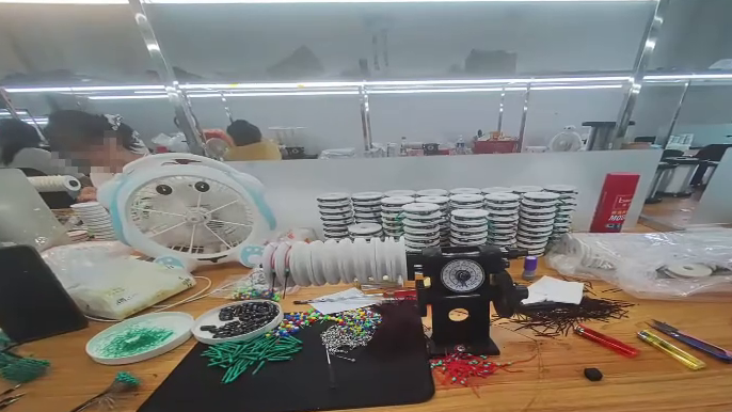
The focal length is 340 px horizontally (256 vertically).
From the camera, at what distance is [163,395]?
0.35 metres

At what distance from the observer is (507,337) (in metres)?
0.39

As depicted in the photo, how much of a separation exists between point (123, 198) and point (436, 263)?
0.57 meters

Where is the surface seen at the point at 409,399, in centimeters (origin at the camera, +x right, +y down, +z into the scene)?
(4.2, 26.3, 29.7)

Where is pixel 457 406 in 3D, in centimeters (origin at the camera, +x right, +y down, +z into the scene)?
(8.8, 26.2, 27.7)

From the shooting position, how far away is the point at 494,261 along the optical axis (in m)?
0.36

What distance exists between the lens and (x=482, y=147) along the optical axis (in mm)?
3120

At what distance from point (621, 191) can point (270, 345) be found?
0.79 m

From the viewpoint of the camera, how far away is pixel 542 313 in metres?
0.43

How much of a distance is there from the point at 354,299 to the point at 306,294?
3.54 inches

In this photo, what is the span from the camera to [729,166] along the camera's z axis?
2.583 feet

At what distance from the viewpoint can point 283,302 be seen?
536mm

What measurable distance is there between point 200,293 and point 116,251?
0.21 meters

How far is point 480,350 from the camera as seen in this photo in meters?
0.36

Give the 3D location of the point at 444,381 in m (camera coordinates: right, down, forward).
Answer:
(0.084, 0.253, 0.316)

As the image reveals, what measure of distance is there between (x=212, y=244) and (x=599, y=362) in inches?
30.29

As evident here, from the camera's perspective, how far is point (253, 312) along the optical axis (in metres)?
0.51
